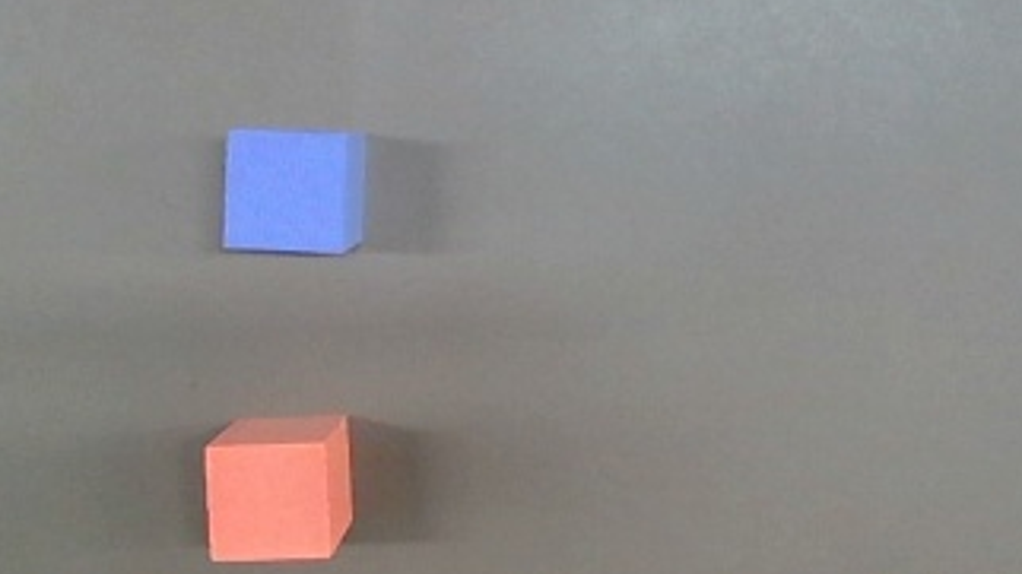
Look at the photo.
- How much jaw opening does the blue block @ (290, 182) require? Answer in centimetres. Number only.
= 7
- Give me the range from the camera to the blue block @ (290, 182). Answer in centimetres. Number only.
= 62
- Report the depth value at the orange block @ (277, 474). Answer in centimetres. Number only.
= 62
